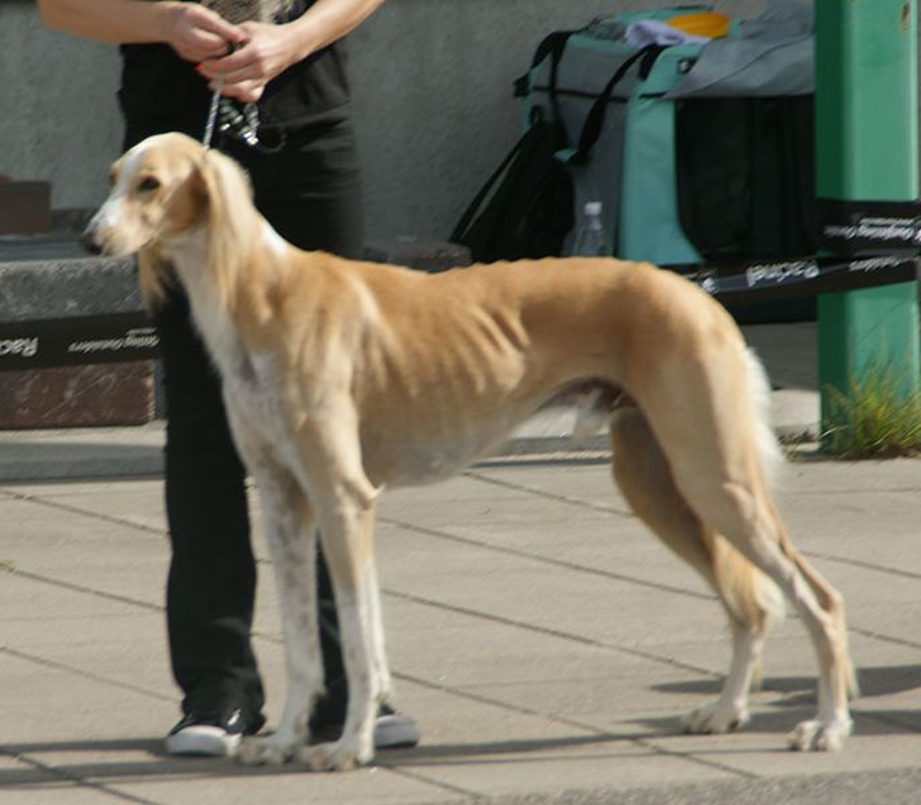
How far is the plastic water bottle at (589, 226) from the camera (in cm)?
2191.4
